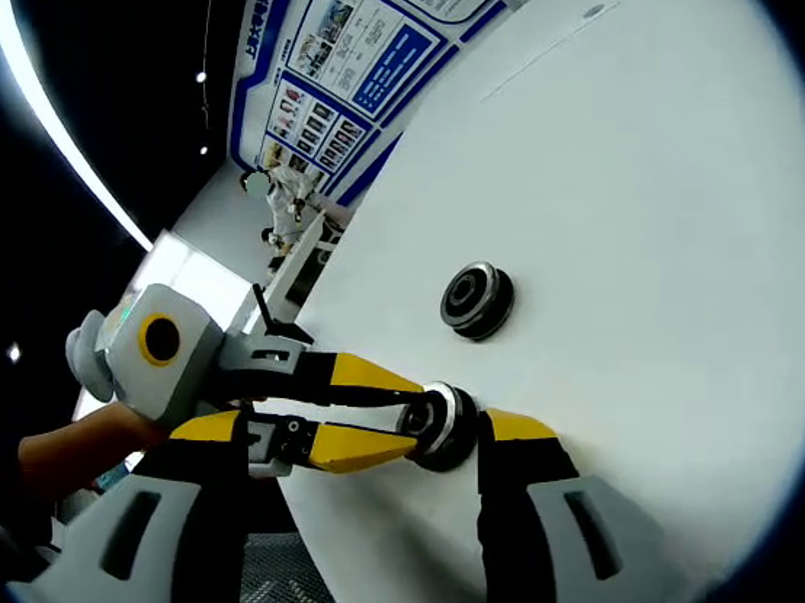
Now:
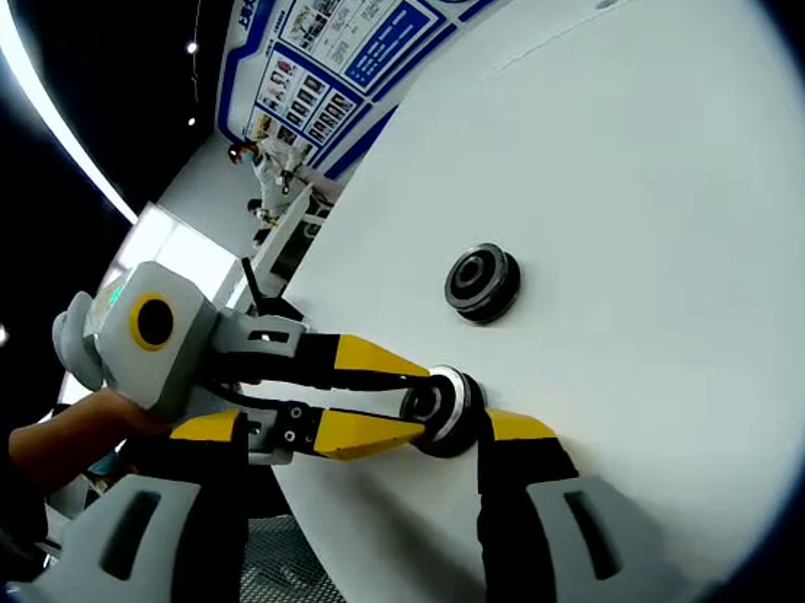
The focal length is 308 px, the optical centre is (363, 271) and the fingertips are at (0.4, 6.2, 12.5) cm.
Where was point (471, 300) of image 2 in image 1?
[464, 316]
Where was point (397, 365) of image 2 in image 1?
[391, 381]
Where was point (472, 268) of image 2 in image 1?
[465, 286]
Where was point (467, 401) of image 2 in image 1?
[459, 415]
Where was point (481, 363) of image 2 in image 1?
[475, 378]
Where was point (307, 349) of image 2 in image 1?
[305, 366]
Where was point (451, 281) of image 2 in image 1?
[446, 300]
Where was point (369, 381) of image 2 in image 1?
[365, 397]
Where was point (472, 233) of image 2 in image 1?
[466, 252]
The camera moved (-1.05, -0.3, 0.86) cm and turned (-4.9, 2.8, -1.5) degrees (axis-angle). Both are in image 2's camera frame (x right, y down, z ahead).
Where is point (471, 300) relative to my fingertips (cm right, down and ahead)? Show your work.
In image 1: (464, 316)
Lens distortion: small
With the camera's turn undone = (464, 316) rotated by (4.9, -2.8, 1.5) degrees = (446, 291)
Parallax in x = 446 - 471 = -25 px
Pixels from centre = 446 - 363 = 83 px
Depth = (focal length × move right - pixels from centre × move ahead) / parallax = (308 × (-1.05) - 83 × 0.86) / (-25) = (-323.4 - 71.38) / (-25) = -394.78 / (-25) = 15.8 cm
Right of the camera ≈ 5.8 cm
Down from the camera ≈ 1.6 cm
Offset = (right, down, depth) - fingertips = (5.8, 1.6, 15.8) - (0.4, 6.2, 12.5) = (5.4, -4.6, 3.3) cm
Would closing now pinch that exact spot? no
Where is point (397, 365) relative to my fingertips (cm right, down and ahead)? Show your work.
In image 1: (391, 381)
Lens distortion: small
With the camera's turn undone = (391, 381) rotated by (4.9, -2.8, 1.5) degrees = (373, 352)
Parallax in x = 373 - 397 = -24 px
Pixels from centre = 373 - 363 = 10 px
Depth = (focal length × move right - pixels from centre × move ahead) / parallax = (308 × (-1.05) - 10 × 0.86) / (-24) = (-323.4 - 8.6) / (-24) = -332 / (-24) = 13.8 cm
Right of the camera ≈ 1.6 cm
Down from the camera ≈ 4.4 cm
Offset = (right, down, depth) - fingertips = (1.6, 4.4, 13.8) - (0.4, 6.2, 12.5) = (1.2, -1.8, 1.3) cm
Would closing now pinch that exact spot? maybe
